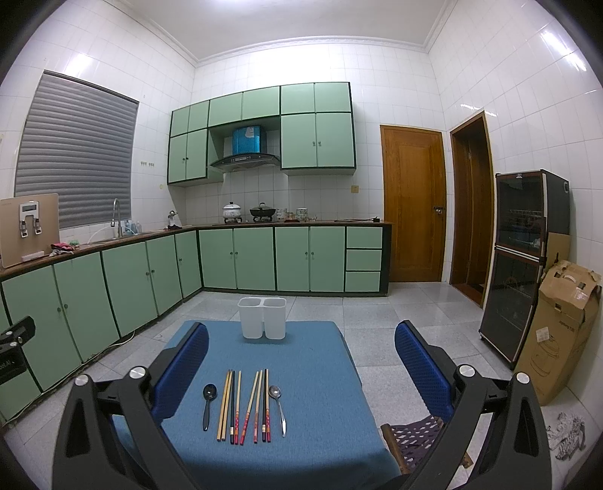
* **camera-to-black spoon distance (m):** 0.4
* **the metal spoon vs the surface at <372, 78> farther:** surface at <372, 78>
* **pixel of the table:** <323, 340>
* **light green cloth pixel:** Light green cloth not found
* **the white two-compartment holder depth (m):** 0.7
